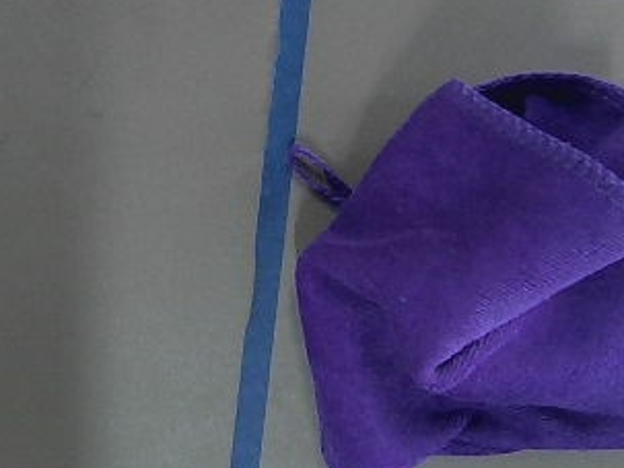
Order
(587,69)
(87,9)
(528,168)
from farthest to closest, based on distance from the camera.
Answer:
(587,69) > (87,9) > (528,168)

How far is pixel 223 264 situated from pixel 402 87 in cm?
8.5

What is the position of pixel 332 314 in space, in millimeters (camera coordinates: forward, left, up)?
(307, -6, -25)

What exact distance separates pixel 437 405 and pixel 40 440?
137 mm

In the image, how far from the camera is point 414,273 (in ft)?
0.921

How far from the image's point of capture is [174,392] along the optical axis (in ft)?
1.092

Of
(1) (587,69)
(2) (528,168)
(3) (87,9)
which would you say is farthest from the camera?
(1) (587,69)

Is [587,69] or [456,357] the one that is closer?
[456,357]

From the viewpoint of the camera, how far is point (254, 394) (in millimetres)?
336

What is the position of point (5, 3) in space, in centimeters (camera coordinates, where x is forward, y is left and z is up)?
(30.3, 10.1, 7.6)

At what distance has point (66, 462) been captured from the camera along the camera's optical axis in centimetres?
33.4

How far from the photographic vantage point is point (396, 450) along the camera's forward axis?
1.050ft

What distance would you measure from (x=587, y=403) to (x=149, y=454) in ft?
0.482

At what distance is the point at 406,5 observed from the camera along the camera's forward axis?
316mm

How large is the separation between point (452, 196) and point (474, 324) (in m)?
0.037

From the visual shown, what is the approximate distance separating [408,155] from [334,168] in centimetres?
4.2

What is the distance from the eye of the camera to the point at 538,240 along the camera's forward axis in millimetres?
263

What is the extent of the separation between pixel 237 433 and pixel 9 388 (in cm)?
8.1

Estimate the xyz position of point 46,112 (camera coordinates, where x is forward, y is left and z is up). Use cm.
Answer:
(31.1, 8.9, 4.1)

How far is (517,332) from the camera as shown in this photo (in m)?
0.291

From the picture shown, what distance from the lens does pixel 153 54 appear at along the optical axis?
12.23 inches

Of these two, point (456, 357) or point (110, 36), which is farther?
point (110, 36)
